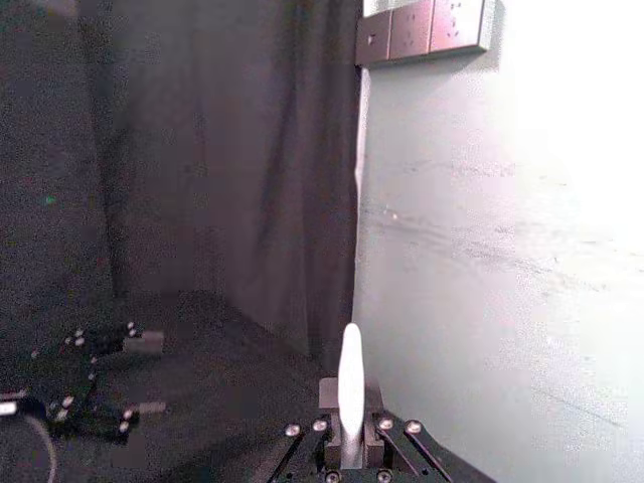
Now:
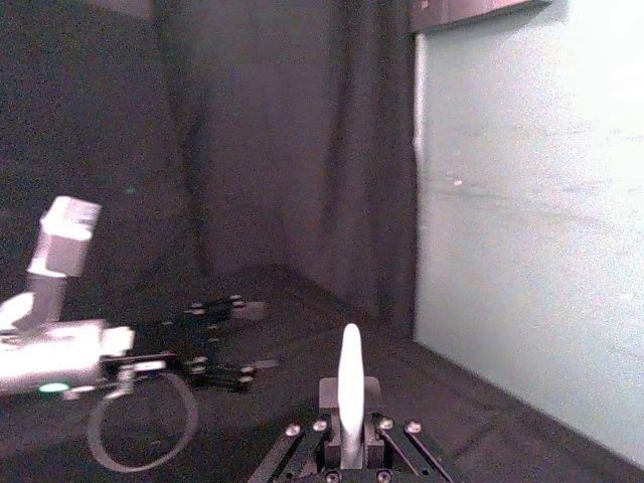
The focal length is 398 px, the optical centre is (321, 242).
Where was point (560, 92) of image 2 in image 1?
[493, 134]
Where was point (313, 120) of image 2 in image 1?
[251, 141]
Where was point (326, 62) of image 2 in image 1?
[268, 84]
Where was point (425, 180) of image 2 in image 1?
[363, 212]
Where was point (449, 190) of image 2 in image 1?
[386, 224]
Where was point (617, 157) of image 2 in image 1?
[543, 201]
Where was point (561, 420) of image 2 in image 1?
[488, 467]
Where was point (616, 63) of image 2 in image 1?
[542, 112]
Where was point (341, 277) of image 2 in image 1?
[272, 308]
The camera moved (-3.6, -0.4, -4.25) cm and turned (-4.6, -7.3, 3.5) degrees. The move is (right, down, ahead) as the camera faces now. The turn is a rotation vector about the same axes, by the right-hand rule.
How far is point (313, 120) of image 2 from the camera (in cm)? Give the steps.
Match in image 1: (251, 141)
Lens distortion: small
With the camera's turn undone = (251, 141) rotated by (4.6, 7.3, -3.5) degrees = (294, 111)
Parallax in x = 294 - 313 = -19 px
Pixels from centre = 294 - 321 = -27 px
Depth = (focal length × move right - pixels from centre × move ahead) / parallax = (398 × (-3.6) - (-27) × (-4.25)) / (-19) = (-1432.8 - 114.75) / (-19) = -1547.55 / (-19) = 81.5 cm
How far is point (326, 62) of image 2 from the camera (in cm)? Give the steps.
Match in image 1: (268, 84)
Lens distortion: small
With the camera's turn undone = (268, 84) rotated by (4.6, 7.3, -3.5) degrees = (307, 50)
Parallax in x = 307 - 326 = -19 px
Pixels from centre = 307 - 321 = -14 px
Depth = (focal length × move right - pixels from centre × move ahead) / parallax = (398 × (-3.6) - (-14) × (-4.25)) / (-19) = (-1432.8 - 59.5) / (-19) = -1492.3 / (-19) = 78.5 cm
